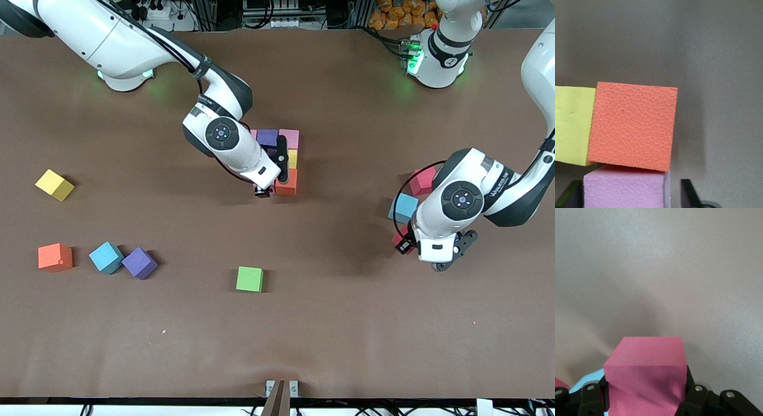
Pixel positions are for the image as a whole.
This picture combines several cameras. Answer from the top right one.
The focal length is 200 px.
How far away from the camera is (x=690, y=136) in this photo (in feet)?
0.645

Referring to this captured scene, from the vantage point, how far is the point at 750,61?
203 mm

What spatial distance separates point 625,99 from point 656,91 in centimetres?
2.3

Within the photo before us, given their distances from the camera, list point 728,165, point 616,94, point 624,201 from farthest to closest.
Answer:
point 728,165
point 616,94
point 624,201

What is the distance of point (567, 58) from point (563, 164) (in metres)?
0.116

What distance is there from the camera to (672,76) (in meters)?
0.207

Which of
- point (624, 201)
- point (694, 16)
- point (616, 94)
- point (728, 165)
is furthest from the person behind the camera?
point (694, 16)

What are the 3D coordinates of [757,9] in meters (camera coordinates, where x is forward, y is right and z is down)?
(0.210, 0.097, -0.094)

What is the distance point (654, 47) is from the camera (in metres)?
0.213

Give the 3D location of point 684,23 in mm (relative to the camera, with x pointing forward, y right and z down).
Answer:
(214, 26, -84)

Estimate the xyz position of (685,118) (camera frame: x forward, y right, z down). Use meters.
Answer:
(0.199, 0.026, 0.015)

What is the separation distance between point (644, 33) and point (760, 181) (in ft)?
0.603

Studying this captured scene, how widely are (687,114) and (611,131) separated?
0.085 meters

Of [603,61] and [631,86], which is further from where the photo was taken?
[603,61]

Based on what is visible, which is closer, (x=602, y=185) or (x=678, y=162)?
(x=602, y=185)

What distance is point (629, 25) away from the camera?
0.718ft

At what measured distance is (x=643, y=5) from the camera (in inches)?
8.70

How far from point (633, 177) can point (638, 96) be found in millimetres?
56

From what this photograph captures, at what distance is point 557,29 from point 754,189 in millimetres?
265

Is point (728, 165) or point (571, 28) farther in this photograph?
point (571, 28)

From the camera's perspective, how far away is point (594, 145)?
0.465ft

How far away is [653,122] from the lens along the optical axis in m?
0.142

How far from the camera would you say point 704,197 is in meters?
0.187
